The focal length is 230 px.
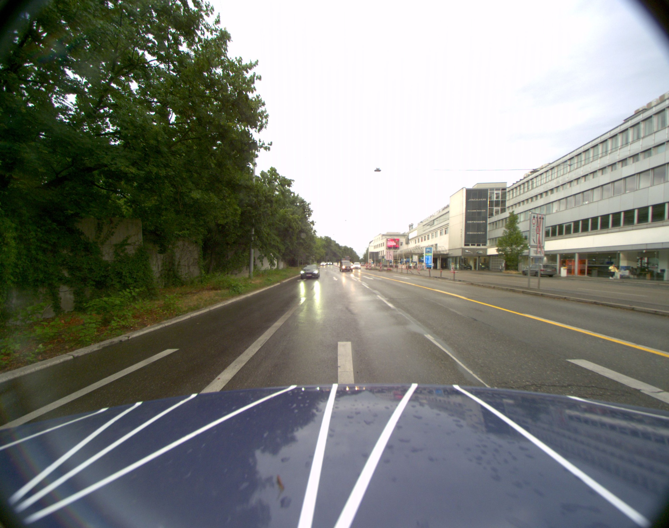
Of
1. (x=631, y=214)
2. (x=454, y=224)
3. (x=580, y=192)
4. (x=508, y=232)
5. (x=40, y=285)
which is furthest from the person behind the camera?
(x=454, y=224)

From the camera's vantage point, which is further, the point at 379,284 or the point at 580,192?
the point at 580,192

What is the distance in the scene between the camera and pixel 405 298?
1041cm

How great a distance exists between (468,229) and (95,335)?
6099 cm

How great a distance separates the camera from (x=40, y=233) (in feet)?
21.1

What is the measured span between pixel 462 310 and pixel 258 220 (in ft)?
43.5

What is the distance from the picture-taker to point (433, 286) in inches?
584

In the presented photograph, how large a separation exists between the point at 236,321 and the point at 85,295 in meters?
5.20

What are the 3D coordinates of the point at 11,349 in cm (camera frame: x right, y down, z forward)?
(-588, 151, 426)

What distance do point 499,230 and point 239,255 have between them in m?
51.8

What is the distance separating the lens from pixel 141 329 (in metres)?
6.29

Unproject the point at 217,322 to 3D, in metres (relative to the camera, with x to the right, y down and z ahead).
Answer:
(-3.68, 1.73, 7.30)

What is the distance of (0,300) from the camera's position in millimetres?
4603

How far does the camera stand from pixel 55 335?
5.47 m

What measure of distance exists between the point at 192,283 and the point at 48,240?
6967 millimetres

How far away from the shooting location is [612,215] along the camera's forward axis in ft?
91.3

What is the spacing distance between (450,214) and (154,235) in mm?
64141

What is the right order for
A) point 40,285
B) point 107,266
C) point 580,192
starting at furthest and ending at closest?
point 580,192, point 107,266, point 40,285

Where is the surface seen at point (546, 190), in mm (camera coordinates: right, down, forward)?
(36554, -13181, 40752)

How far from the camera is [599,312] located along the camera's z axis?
23.3ft

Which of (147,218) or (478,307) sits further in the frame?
(147,218)

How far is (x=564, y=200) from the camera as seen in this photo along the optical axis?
111 ft
